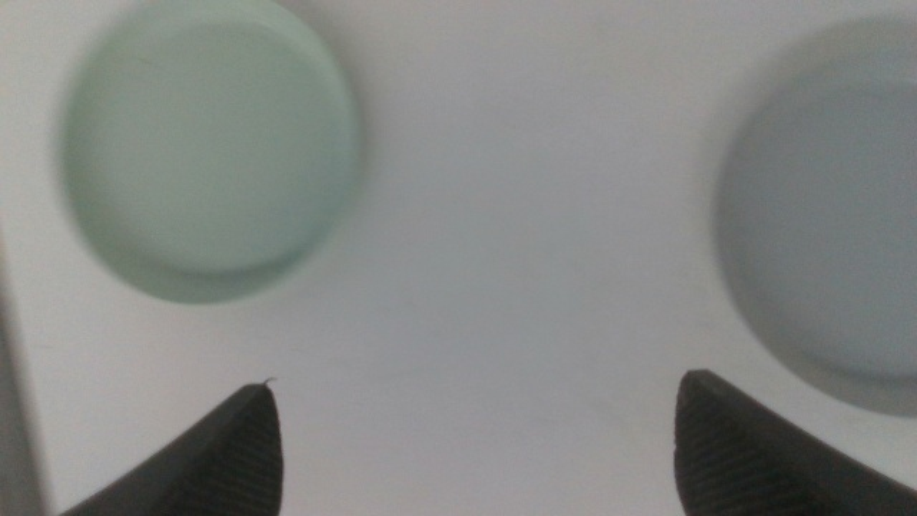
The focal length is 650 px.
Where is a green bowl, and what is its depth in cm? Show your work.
Pixel: (212, 151)
Endpoints: (62, 151), (361, 151)
Size in the image = 361 - 62 = 299 px
Real size ≈ 19.0 cm
Depth = focal length × real size / size in the image = 650 × 19.0 / 299 = 41.3 cm
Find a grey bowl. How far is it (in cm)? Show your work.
Pixel: (830, 215)
Endpoints: (814, 37), (814, 386)
Size in the image = 386 - 37 = 349 px
Real size ≈ 19.0 cm
Depth = focal length × real size / size in the image = 650 × 19.0 / 349 = 35.4 cm
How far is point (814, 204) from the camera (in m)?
0.35
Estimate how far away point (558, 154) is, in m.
0.37
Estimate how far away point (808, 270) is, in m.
0.35
